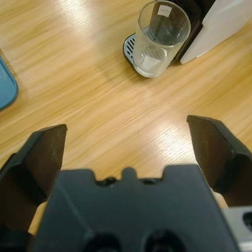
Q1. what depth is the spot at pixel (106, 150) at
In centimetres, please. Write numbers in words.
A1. twenty-eight centimetres

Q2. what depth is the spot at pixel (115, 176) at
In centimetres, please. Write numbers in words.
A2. twenty-seven centimetres

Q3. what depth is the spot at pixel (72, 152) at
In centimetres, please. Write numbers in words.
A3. twenty-seven centimetres

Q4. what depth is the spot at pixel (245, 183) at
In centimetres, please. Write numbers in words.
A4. seven centimetres

